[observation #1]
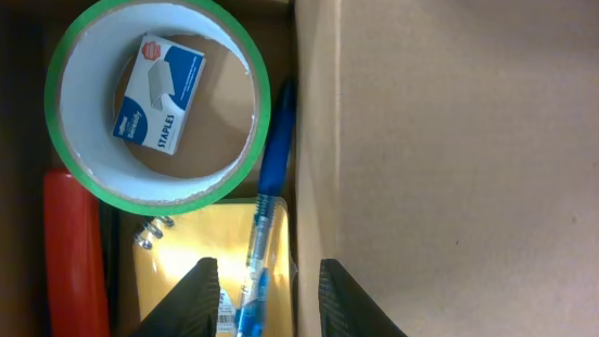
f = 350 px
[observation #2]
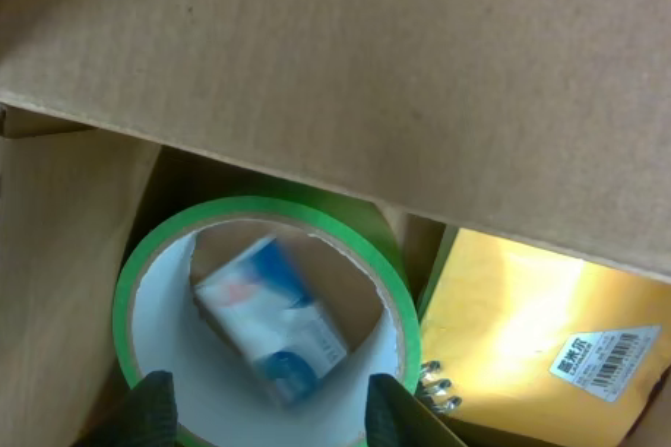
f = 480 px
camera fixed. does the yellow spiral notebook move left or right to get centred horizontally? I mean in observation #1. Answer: right
